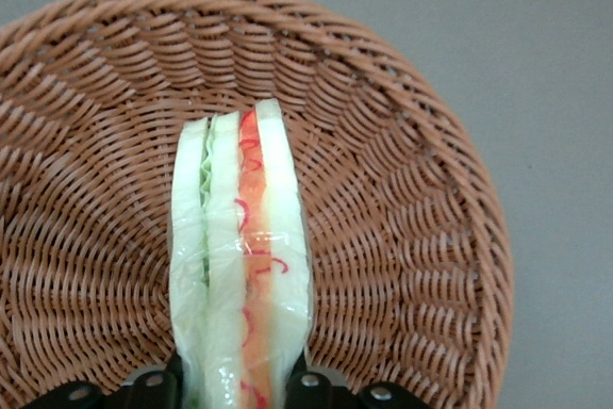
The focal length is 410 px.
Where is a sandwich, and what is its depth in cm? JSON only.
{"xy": [239, 243], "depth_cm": 14.2}
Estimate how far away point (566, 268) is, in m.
0.254
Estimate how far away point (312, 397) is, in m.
0.109
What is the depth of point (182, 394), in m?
0.127
